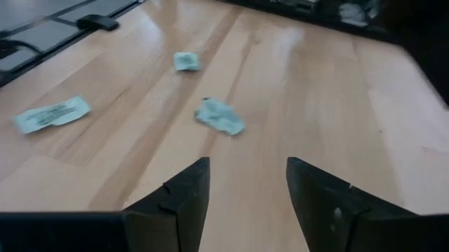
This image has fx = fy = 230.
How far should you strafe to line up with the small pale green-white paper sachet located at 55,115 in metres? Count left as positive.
+0.175
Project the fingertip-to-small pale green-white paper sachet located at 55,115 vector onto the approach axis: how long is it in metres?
0.111
